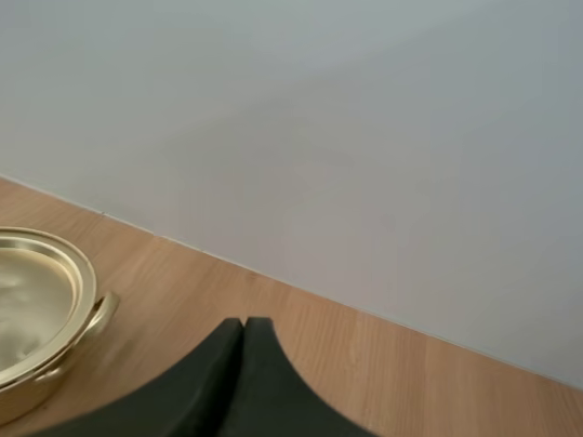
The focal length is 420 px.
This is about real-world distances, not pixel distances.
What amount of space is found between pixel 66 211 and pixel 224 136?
24.8 centimetres

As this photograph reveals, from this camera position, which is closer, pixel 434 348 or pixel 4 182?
pixel 434 348

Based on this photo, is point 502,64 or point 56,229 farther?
point 56,229

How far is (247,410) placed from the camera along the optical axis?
6.5 cm

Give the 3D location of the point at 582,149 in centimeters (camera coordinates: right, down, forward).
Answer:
(23.6, -5.6, 33.6)

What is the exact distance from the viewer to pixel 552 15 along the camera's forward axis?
0.297m

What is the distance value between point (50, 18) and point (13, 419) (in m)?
0.361

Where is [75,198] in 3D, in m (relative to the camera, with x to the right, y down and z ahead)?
(-0.275, -0.025, 0.532)

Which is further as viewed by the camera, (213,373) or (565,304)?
(565,304)

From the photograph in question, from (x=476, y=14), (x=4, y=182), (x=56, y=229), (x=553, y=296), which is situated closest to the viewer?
(x=476, y=14)

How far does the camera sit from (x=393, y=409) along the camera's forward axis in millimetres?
389

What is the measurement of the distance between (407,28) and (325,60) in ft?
0.231

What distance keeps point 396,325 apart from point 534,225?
0.185 m

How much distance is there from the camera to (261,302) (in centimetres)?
46.6

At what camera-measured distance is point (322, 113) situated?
38.1cm

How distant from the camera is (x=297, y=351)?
0.422 m

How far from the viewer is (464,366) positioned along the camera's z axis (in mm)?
451

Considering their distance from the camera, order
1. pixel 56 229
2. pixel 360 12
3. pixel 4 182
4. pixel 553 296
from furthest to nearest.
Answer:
pixel 4 182 > pixel 56 229 > pixel 553 296 > pixel 360 12

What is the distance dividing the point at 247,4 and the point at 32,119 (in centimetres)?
30.0

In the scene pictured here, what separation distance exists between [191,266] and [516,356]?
0.381 m

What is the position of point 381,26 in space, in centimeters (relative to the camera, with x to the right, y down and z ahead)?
(7.1, -15.2, 33.1)

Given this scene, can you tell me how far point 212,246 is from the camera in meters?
0.505

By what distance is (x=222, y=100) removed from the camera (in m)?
0.403
